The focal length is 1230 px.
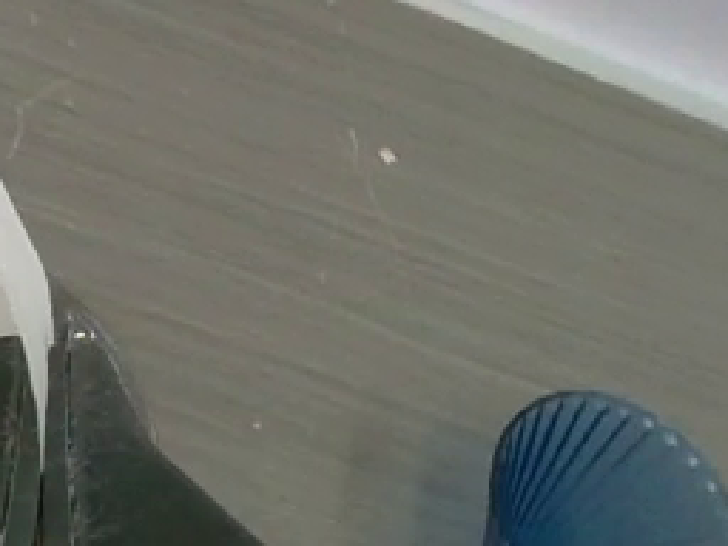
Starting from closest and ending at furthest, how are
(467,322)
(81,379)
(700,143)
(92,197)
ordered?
1. (81,379)
2. (92,197)
3. (467,322)
4. (700,143)

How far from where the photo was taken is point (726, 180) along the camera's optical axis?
0.685 m

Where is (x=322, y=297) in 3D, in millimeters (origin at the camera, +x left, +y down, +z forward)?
(20, 10, 543)

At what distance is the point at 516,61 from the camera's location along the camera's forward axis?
26.45 inches

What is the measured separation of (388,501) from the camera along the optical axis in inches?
19.87

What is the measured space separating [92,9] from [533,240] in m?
0.234

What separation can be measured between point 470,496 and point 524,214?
15.4 cm

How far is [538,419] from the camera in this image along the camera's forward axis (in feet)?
1.511

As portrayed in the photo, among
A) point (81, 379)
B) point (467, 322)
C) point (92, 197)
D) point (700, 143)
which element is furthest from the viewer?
point (700, 143)

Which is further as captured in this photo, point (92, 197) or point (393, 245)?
point (393, 245)

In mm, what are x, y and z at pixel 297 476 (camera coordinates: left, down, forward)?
(28, 79, 493)

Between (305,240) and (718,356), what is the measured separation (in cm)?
20.0

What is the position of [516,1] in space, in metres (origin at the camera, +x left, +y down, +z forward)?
(-0.078, -0.147, 0.694)

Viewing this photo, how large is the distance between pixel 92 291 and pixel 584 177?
0.876 feet

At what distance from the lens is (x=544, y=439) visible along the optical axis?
0.464m

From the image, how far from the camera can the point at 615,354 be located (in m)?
0.594

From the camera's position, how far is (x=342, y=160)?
588mm

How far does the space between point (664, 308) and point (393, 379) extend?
0.152 meters

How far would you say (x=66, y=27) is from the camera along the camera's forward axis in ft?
1.841

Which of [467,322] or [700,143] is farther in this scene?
[700,143]

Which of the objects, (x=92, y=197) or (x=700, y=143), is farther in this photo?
(x=700, y=143)

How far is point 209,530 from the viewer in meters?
0.088

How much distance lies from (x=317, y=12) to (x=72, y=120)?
0.514ft
